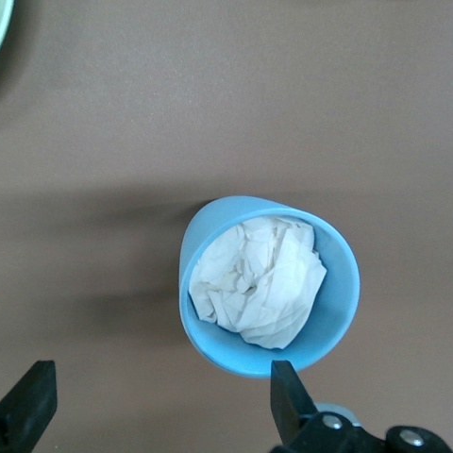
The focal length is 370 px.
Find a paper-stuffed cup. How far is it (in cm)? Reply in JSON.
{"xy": [223, 346], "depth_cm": 17.9}
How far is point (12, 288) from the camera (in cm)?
25.1
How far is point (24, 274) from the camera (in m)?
0.249
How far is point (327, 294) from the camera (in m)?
0.181
